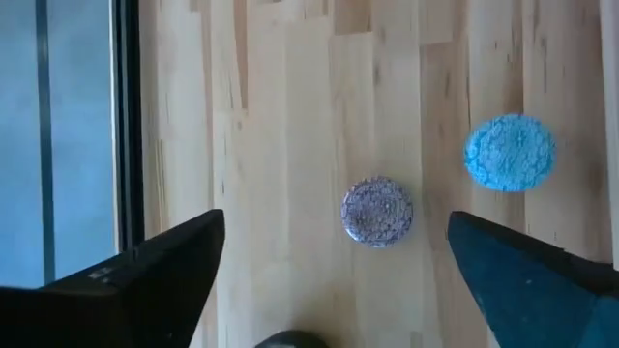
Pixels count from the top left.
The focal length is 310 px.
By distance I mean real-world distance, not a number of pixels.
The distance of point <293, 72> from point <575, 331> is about thirty-one centimetres.
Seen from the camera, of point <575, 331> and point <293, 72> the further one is point <293, 72>.
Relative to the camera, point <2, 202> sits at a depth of one hundred sixty-two centimetres.
